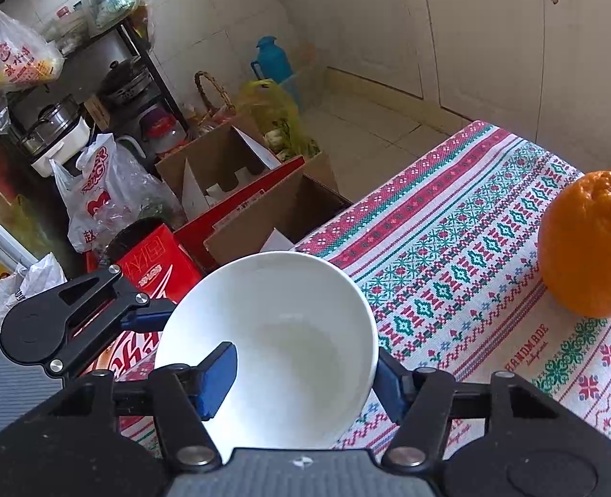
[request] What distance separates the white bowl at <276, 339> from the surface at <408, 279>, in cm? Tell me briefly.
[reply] Roughly 10.3 cm in a straight line.
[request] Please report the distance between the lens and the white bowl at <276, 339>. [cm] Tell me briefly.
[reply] 17.1 cm or so.
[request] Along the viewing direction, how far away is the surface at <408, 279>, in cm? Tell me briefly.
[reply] Somewhere near 22.9 cm.
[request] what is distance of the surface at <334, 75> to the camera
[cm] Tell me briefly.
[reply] Close to 144.0 cm.
